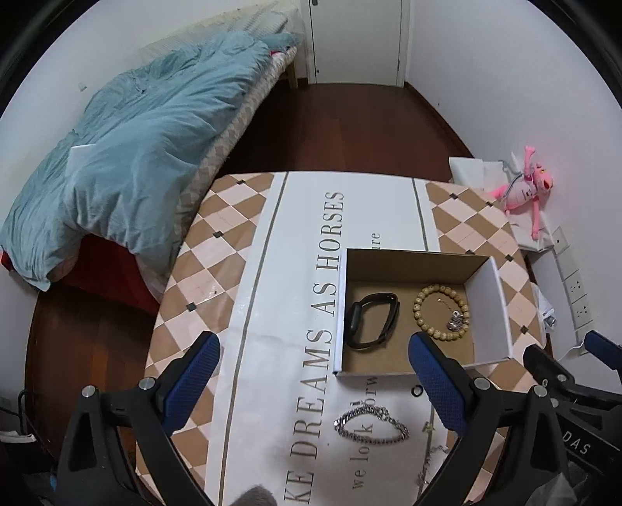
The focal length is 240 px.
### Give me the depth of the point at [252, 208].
approx. 371 mm

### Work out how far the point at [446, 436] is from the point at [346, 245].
approx. 280 mm

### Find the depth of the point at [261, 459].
approx. 192 mm

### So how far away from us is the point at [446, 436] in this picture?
approx. 187 mm

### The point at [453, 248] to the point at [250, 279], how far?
approx. 294 mm

